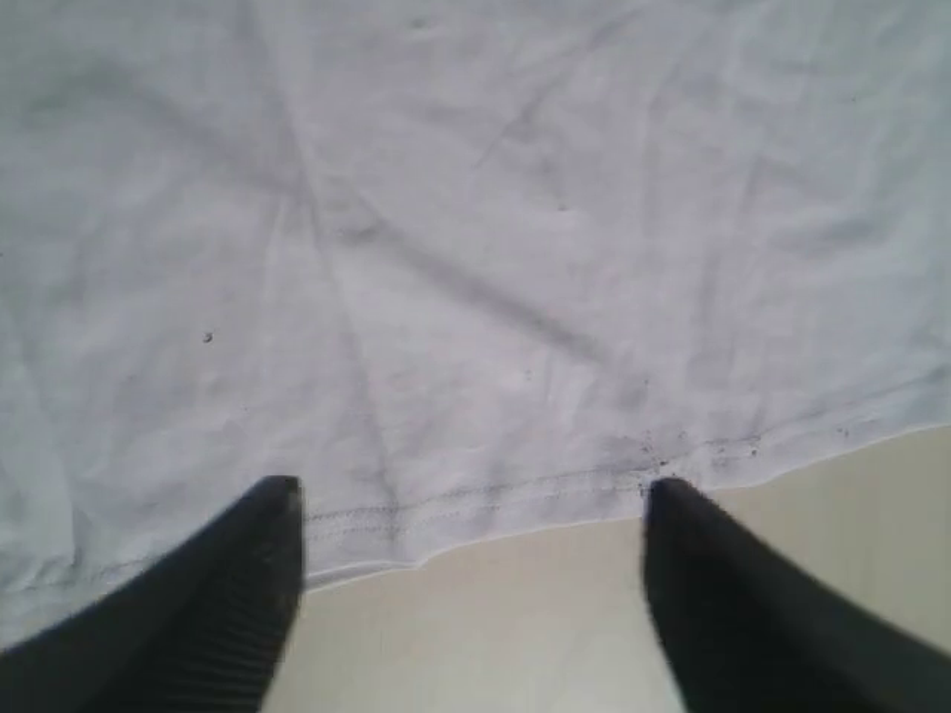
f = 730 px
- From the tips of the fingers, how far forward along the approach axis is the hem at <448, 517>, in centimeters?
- 12.6 cm
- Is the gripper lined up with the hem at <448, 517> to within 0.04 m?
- no
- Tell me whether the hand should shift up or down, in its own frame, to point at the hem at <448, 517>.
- down
